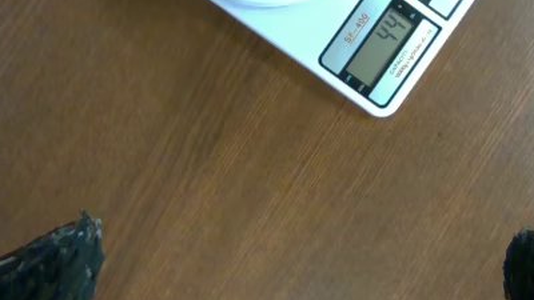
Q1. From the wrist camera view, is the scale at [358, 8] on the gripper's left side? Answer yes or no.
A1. no

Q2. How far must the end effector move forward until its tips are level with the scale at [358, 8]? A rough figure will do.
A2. approximately 8 inches

